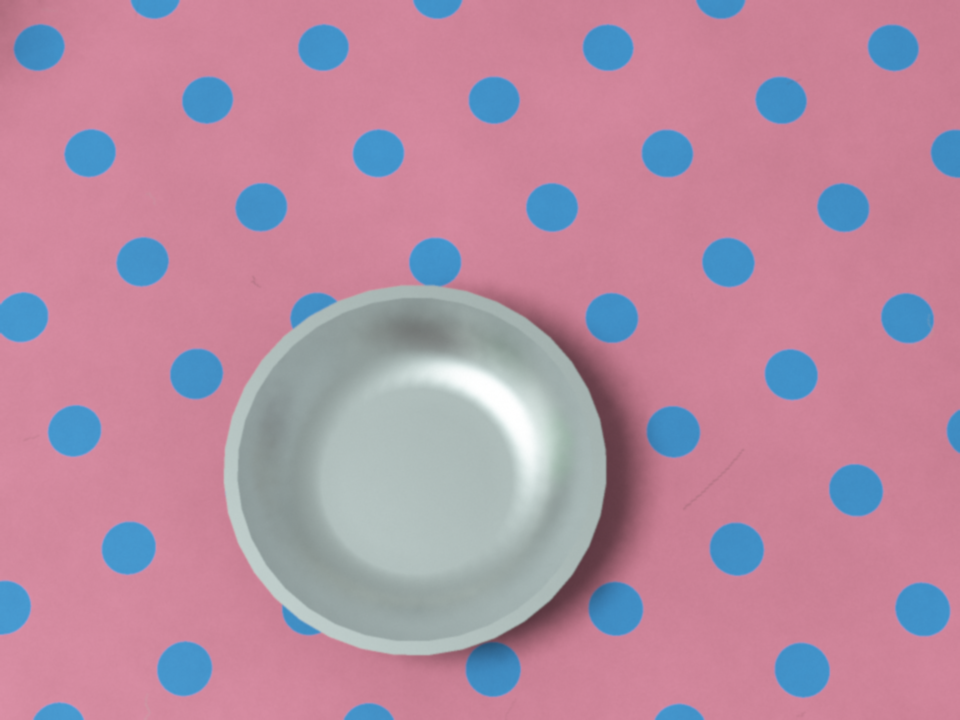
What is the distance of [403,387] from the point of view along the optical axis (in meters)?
0.546

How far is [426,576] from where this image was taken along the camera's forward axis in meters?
0.533

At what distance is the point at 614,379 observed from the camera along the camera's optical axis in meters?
0.551

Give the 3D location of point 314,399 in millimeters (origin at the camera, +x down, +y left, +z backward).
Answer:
(9, 37, -543)

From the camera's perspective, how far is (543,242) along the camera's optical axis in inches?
22.09

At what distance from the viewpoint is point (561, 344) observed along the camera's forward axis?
1.816ft

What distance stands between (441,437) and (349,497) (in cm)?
2.5

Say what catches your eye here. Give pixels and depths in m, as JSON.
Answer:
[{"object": "bowl", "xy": [415, 470], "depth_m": 0.541}]

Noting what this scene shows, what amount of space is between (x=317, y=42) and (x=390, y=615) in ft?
0.468

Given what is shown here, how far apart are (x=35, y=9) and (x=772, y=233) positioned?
0.606 feet

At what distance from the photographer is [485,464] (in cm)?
54.1

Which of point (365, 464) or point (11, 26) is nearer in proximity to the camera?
point (365, 464)

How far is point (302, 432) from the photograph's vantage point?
0.542 m

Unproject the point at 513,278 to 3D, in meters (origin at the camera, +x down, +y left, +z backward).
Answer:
(-0.019, -0.008, -0.558)

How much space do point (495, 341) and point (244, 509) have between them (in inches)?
2.68

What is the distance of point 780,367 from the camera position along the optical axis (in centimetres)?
55.1

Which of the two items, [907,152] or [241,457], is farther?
[907,152]
